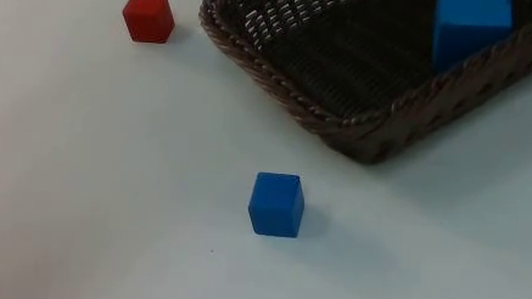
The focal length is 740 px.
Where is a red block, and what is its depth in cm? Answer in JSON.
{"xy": [146, 12], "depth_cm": 59.5}
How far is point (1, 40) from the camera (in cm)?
62.6
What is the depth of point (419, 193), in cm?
49.9
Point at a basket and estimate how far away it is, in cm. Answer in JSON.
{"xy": [328, 24], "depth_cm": 59.7}
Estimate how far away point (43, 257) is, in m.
0.481
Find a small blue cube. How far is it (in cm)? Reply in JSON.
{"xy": [474, 5], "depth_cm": 51.8}
